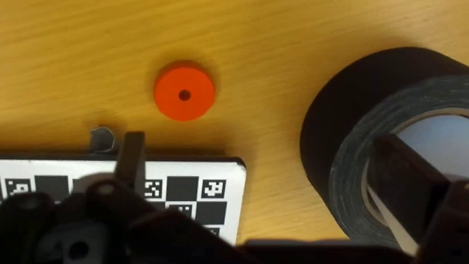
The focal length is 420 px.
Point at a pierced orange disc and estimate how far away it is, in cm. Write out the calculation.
Location: (184, 85)
Endpoints: (163, 113), (204, 71)
Apparent size = √((204 - 163)² + (113 - 71)²) = 59 px
Real size ≈ 3.6 cm
Distance from the camera = focal length · real size / apparent size = 420 · 3.6 / 59 = 25.6 cm
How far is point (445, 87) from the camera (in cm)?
21.7
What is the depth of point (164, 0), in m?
0.238
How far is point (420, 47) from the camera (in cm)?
26.0
